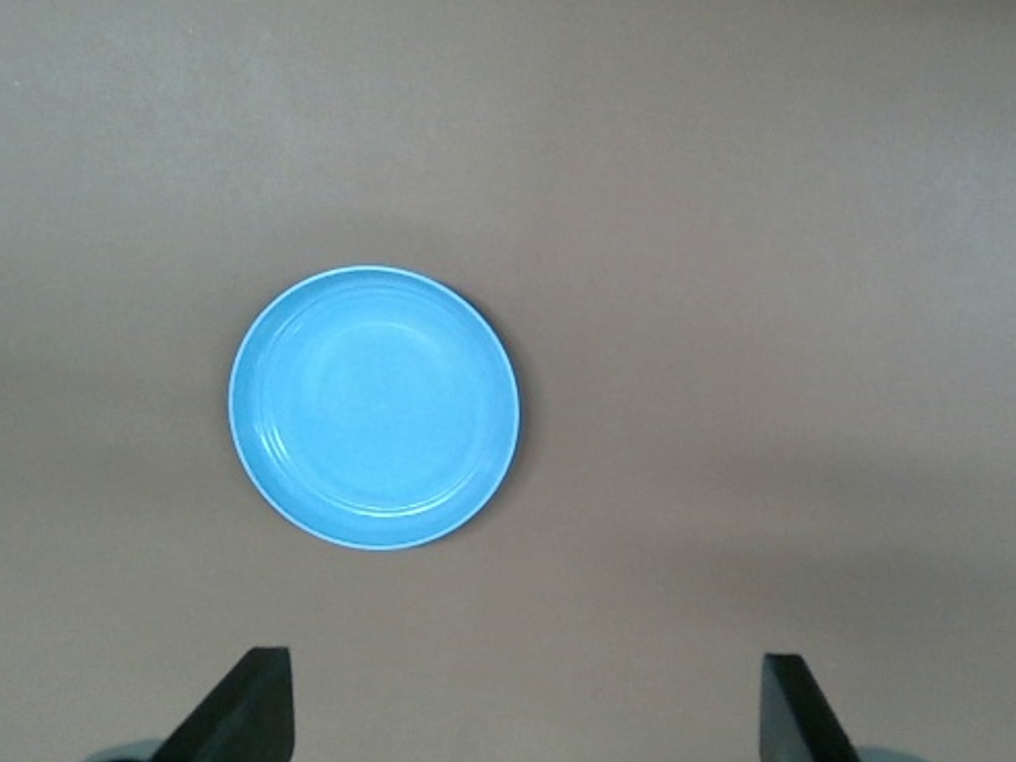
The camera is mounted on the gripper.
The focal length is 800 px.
[request] To pick up the blue plate located at (371, 386), how wide is it across?
[reply] Roughly 0.198 m.
[request] Depth of the blue plate located at (371, 386) from the viewer?
[reply] Roughly 0.560 m.
